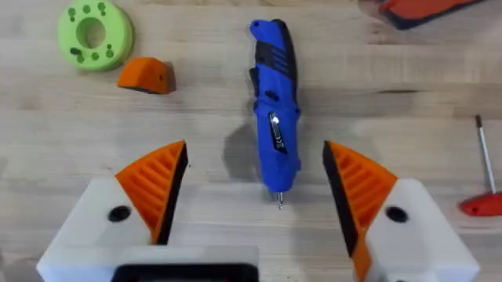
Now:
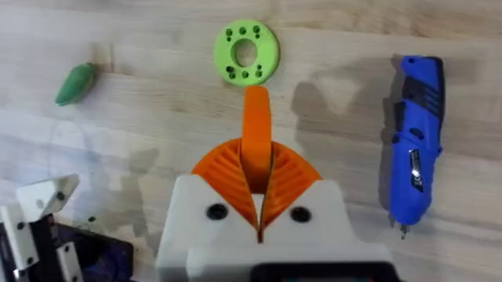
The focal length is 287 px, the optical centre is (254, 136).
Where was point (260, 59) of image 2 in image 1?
[109, 38]
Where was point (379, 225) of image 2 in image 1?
[259, 199]
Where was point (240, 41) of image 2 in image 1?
[86, 21]
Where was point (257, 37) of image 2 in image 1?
[103, 14]
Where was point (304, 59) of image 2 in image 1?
[160, 37]
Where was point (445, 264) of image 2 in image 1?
[330, 230]
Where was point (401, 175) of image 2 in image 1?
[265, 141]
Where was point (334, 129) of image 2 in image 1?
[201, 107]
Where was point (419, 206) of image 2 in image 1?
[288, 171]
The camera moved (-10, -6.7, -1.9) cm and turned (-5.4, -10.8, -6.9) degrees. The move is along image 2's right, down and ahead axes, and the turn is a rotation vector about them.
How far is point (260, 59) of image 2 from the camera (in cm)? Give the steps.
Match in image 1: (109, 38)
Lens distortion: small
With the camera's turn undone = (109, 38) rotated by (5.4, 10.8, 6.9) degrees = (181, 2)
Shift in x = 181 - 260 = -79 px
Pixels from centre = 181 - 254 = -73 px
Depth = (focal length * move right - pixels from centre * move ahead) / shift = (287 * (-10) - (-73) * (-1.9)) / (-79) = (-2870 - 138.7) / (-79) = -3008.7 / (-79) = 38.1 cm
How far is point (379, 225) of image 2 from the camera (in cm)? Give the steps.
Match in image 1: (259, 199)
Lens distortion: small
With the camera's turn undone = (259, 199) rotated by (5.4, 10.8, 6.9) degrees = (307, 175)
Shift in x = 307 - 379 = -72 px
Pixels from centre = 307 - 254 = 53 px
Depth = (focal length * move right - pixels from centre * move ahead) / shift = (287 * (-10) - 53 * (-1.9)) / (-72) = (-2870 - (-100.7)) / (-72) = -2769.3 / (-72) = 38.5 cm
